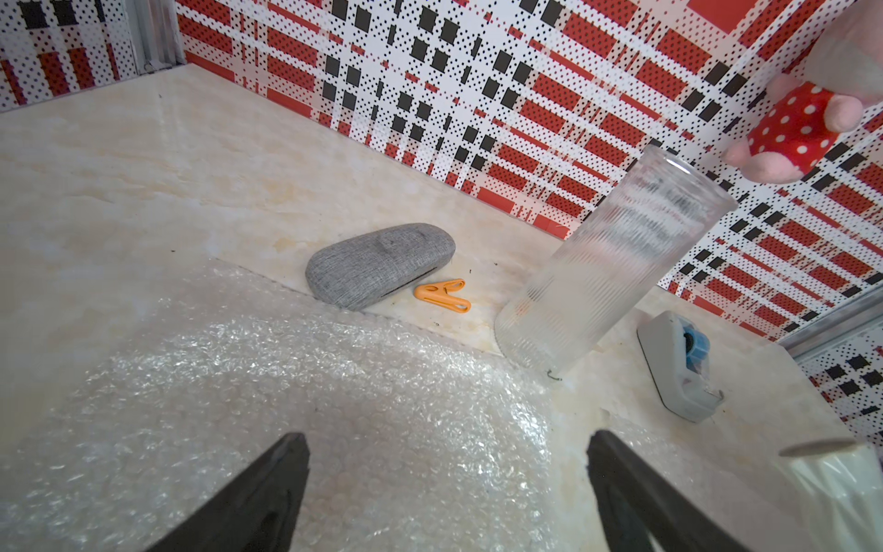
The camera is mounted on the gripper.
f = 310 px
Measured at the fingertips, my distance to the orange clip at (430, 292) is 8.6 inches.
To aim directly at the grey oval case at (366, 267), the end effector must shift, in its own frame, down.
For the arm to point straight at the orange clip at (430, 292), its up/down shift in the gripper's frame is 2.7 inches down.
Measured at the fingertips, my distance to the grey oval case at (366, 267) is 7.4 inches.
